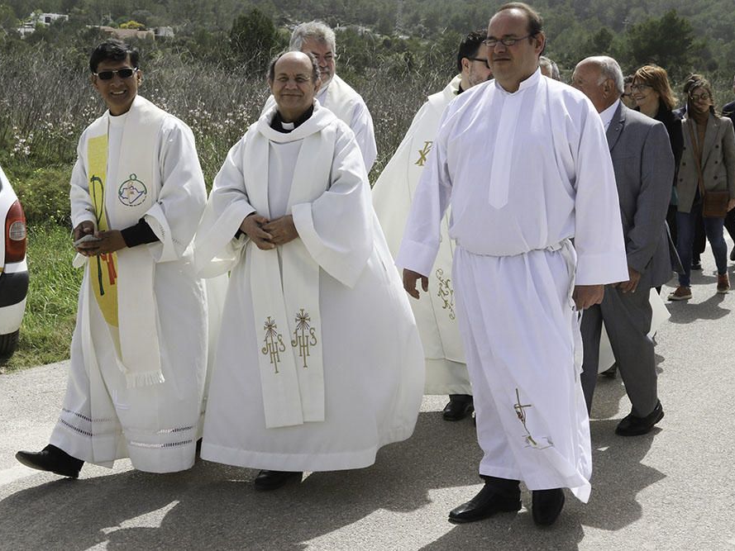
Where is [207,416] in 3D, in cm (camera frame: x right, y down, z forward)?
(-72, 64, 517)

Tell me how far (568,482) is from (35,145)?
10.6 meters

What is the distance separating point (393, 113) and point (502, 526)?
1201 centimetres

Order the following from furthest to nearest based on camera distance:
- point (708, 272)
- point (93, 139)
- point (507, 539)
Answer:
point (708, 272)
point (93, 139)
point (507, 539)

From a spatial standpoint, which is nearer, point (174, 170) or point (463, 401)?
point (174, 170)

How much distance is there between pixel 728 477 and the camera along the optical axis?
520 cm

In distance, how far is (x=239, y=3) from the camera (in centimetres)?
6410

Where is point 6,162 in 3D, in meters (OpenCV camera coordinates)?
(-4.13, -1.30, 13.14)

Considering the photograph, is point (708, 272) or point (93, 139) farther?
point (708, 272)

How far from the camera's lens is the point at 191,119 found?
573 inches

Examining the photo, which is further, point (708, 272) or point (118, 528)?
point (708, 272)

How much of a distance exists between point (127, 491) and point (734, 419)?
3179 millimetres

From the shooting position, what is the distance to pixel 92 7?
54902 mm

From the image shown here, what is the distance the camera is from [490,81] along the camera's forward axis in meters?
4.87

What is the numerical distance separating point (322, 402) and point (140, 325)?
0.91 metres

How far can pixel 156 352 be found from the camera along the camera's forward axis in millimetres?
5203

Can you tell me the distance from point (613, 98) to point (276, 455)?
249cm

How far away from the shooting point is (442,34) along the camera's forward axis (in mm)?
46542

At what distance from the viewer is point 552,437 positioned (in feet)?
14.7

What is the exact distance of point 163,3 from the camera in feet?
207

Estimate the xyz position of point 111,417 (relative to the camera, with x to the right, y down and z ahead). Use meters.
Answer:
(-1.17, 0.65, 5.27)

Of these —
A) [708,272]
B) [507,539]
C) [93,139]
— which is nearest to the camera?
[507,539]

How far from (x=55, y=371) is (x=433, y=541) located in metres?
3.52
